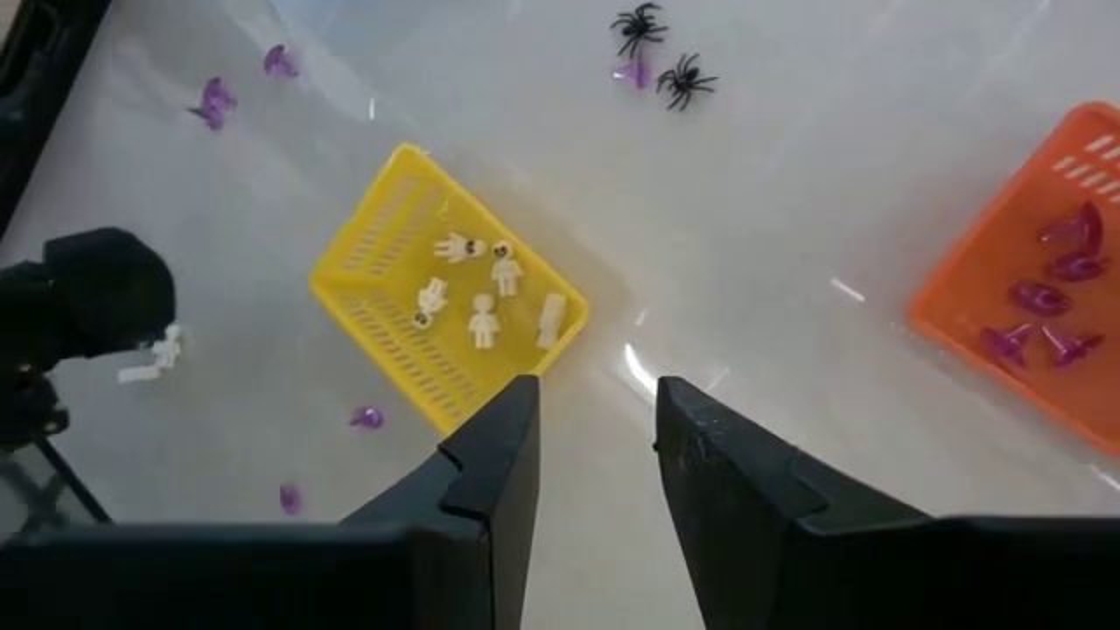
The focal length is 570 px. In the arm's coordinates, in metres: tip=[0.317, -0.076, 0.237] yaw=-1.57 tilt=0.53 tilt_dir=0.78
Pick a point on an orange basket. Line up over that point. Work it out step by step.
Orange basket: at (1068, 175)
Where the gripper would land: (732, 348)
Gap right in the image ~ 0.154 m
Gap up in the image ~ 0.085 m
Image right, in the arm's axes = (cos(yaw), sin(yaw)) = (cos(-1.57), sin(-1.57)) = (0.001, -1.000)
Image up, in the arm's axes = (-sin(yaw), cos(yaw)) = (1.000, 0.001)
Move = gap right * image right + gap up * image up = 0.154 * (0.001, -1.000) + 0.085 * (1.000, 0.001) = (0.085, -0.154) m
Target = tip + move = (0.317, -0.076) + (0.085, -0.154) = (0.402, -0.230) m
Distance to move = sqrt(0.085**2 + (-0.154)**2) = 0.176 m
Lined up already (within 0.02 m)? 0.176 >= 0.02, so no
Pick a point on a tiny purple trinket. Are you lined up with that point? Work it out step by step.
Tiny purple trinket: at (368, 419)
Where the gripper would land: (732, 348)
Gap right in the image ~ -0.250 m
Gap up in the image ~ -0.056 m
Image right, in the arm's axes = (cos(yaw), sin(yaw)) = (cos(-1.57), sin(-1.57)) = (0.001, -1.000)
Image up, in the arm's axes = (-sin(yaw), cos(yaw)) = (1.000, 0.001)
Move = gap right * image right + gap up * image up = -0.250 * (0.001, -1.000) + (-0.056) * (1.000, 0.001) = (-0.056, 0.250) m
Target = tip + move = (0.317, -0.076) + (-0.056, 0.250) = (0.261, 0.174) m
Distance to move = sqrt((-0.056)**2 + 0.250**2) = 0.256 m
Lined up (within 0.02 m)? 0.256 >= 0.02, so no
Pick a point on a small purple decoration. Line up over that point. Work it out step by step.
Small purple decoration: at (1075, 347)
Where the gripper would land: (732, 348)
Gap right in the image ~ 0.159 m
Gap up in the image ~ 0.004 m
Image right, in the arm's axes = (cos(yaw), sin(yaw)) = (cos(-1.57), sin(-1.57)) = (0.001, -1.000)
Image up, in the arm's axes = (-sin(yaw), cos(yaw)) = (1.000, 0.001)
Move = gap right * image right + gap up * image up = 0.159 * (0.001, -1.000) + 0.004 * (1.000, 0.001) = (0.004, -0.159) m
Target = tip + move = (0.317, -0.076) + (0.004, -0.159) = (0.321, -0.235) m
Distance to move = sqrt(0.004**2 + (-0.159)**2) = 0.159 m
Lined up already (within 0.02 m)? 0.159 >= 0.02, so no
